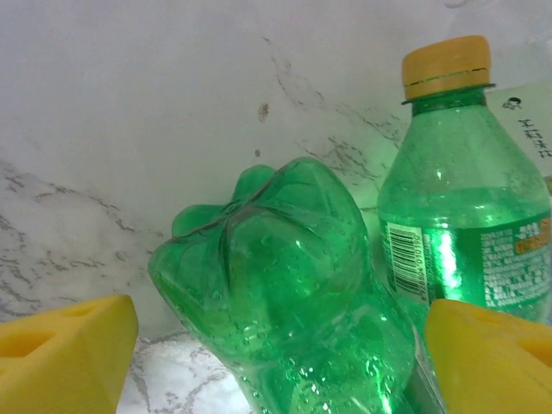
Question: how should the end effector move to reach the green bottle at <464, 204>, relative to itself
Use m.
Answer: right: 0.062, up: 0.017, forward: 0.032

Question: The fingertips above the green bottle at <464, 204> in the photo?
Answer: no

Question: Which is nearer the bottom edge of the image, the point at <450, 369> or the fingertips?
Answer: the point at <450, 369>

